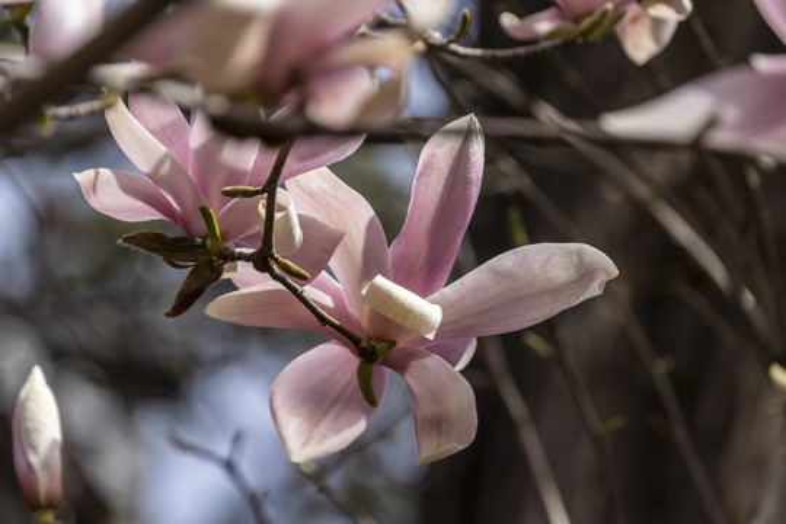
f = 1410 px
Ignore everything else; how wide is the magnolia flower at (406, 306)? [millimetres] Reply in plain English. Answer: Edge to edge, the magnolia flower at (406, 306) spans 132mm.
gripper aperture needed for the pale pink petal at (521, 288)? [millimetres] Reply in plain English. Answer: The breadth of the pale pink petal at (521, 288) is about 28mm.
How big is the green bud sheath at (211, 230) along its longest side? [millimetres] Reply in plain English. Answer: Judging from the image, the green bud sheath at (211, 230) is about 19mm long.
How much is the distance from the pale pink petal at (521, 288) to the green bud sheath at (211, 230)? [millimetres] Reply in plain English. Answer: In the real scene, the pale pink petal at (521, 288) and the green bud sheath at (211, 230) are separated by 114mm, point to point.
